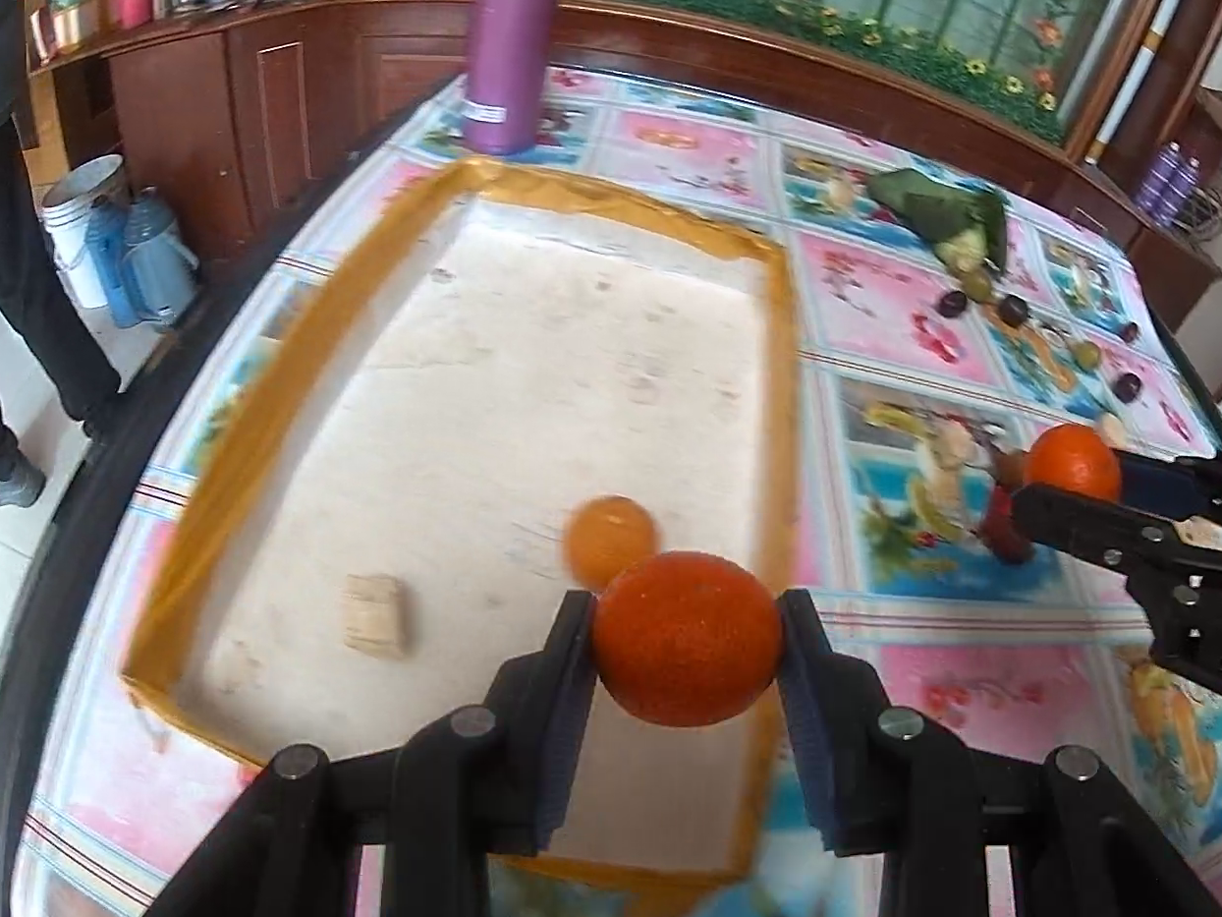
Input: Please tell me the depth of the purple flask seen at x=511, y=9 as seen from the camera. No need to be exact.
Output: ~32 centimetres
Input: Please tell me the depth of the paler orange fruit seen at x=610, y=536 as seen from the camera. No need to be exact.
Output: ~19 centimetres
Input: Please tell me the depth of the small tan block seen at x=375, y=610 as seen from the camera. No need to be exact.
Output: ~16 centimetres
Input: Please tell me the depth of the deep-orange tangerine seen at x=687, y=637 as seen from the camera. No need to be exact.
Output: ~10 centimetres
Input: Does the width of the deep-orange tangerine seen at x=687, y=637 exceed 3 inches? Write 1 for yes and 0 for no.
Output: 0
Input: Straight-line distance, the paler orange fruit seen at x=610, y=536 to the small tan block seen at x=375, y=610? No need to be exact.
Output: ~8 centimetres
